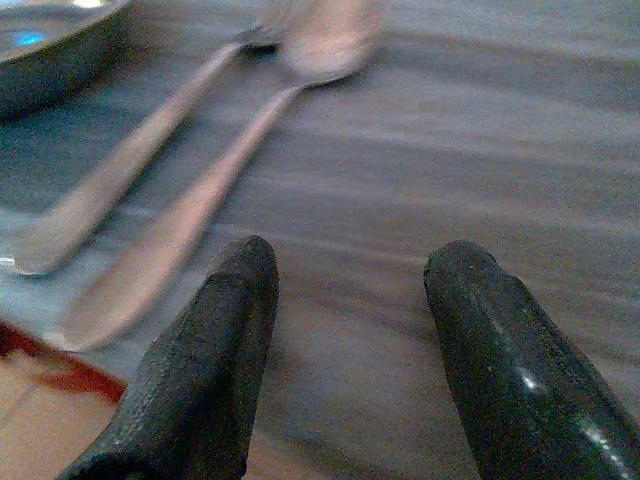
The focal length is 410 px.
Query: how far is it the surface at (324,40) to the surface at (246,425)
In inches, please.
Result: 6.4 inches
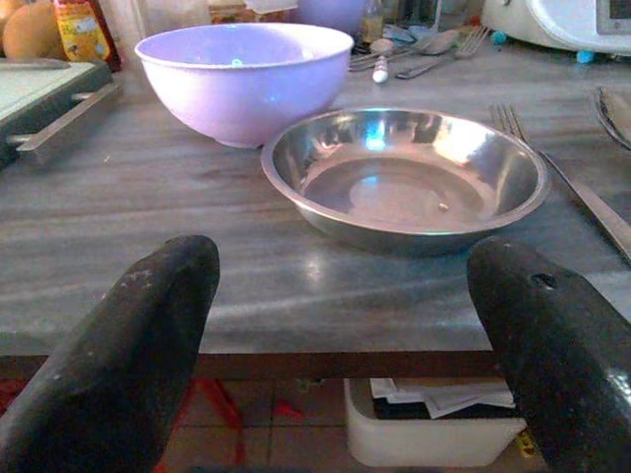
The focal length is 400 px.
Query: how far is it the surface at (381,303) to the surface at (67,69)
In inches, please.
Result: 15.5 inches
